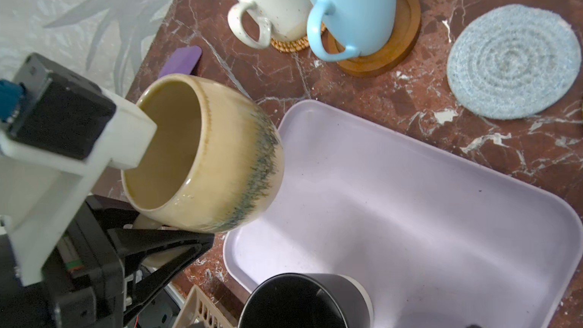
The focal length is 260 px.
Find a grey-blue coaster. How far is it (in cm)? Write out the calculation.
Pixel: (513, 65)
Edge pixels: (488, 12), (538, 112)
Span in the image = sqrt((538 - 488)^2 + (112 - 12)^2) = 112 px
Actual span: about 10.8 cm
Distance from the camera = focal length * actual span / span in the image = 260 * 10.8 / 112 = 25.1 cm
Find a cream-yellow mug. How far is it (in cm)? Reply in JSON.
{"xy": [205, 180], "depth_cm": 14.8}
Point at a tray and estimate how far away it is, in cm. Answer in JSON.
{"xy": [460, 245], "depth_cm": 23.4}
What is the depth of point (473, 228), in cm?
23.2
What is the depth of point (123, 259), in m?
0.147
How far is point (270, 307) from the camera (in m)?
0.209
